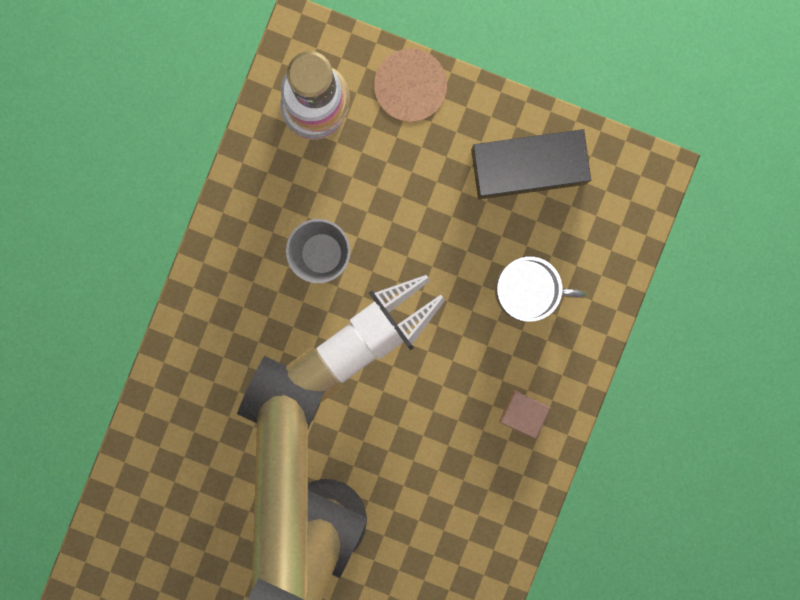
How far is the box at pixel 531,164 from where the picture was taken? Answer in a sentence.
Measured from the camera, the box at pixel 531,164 is 2.47m away.
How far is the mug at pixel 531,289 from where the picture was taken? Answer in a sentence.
Measured from the camera, the mug at pixel 531,289 is 2.54m away.
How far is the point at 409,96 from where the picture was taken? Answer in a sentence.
Measured from the camera, the point at 409,96 is 2.55m away.
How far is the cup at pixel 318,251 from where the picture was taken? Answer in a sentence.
Measured from the camera, the cup at pixel 318,251 is 2.54m away.
